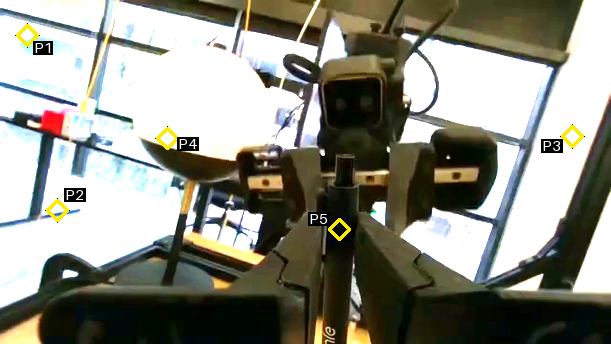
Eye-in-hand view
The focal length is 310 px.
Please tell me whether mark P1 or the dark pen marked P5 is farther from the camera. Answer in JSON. {"result": "mark P1"}
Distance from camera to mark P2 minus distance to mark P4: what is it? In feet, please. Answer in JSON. {"result_ft": 6.8}
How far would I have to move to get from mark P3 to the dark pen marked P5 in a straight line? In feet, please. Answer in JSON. {"result_ft": 11.1}
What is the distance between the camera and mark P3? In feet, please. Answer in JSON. {"result_ft": 8.6}
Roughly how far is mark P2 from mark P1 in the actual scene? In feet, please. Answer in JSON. {"result_ft": 7.3}
